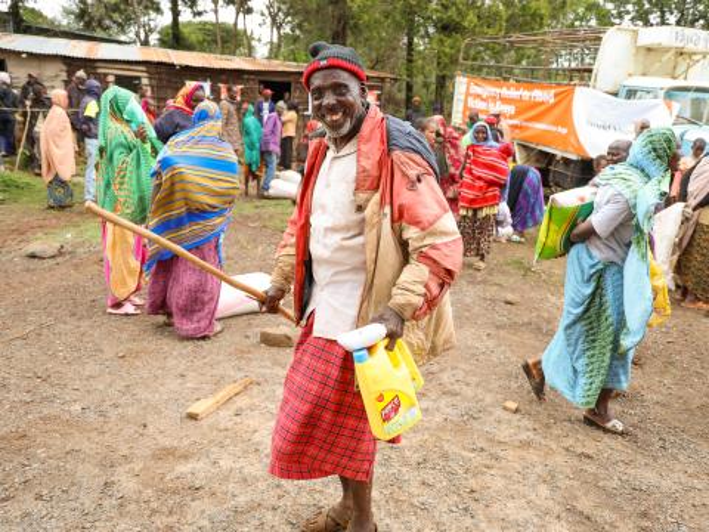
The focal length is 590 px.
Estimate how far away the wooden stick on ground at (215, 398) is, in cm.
340.2
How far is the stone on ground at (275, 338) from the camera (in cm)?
430.5
